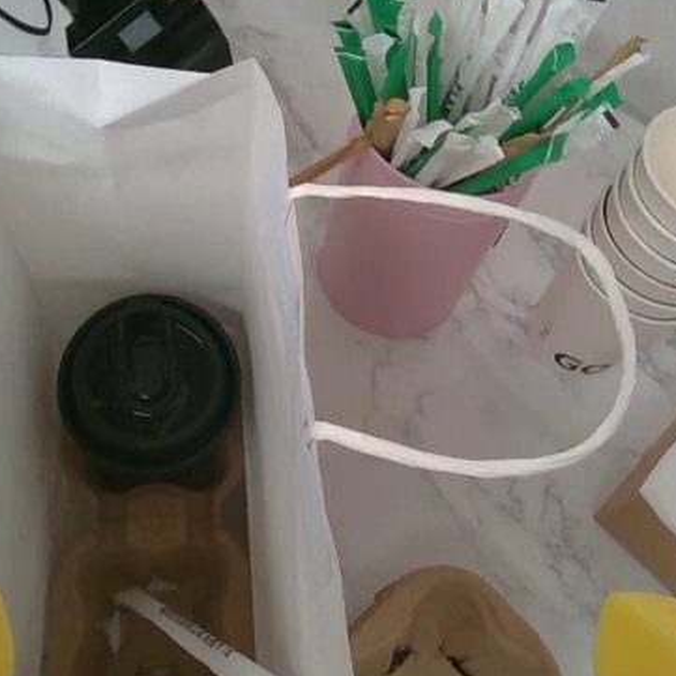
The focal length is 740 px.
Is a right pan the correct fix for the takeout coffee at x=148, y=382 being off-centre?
no
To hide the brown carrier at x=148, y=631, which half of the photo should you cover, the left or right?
left
